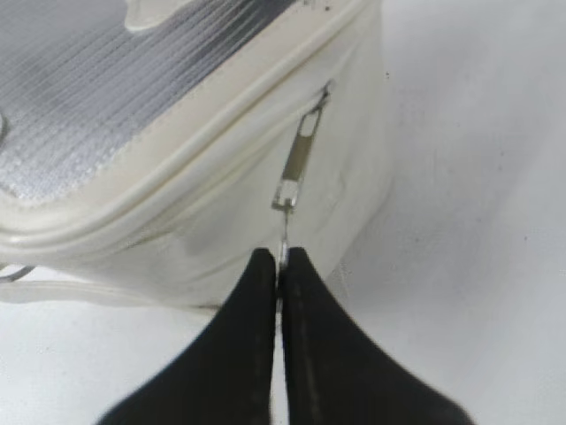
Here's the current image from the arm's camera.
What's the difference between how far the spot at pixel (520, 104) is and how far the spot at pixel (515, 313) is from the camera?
32 mm

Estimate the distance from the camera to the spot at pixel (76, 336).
240 mm

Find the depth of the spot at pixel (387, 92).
233 mm

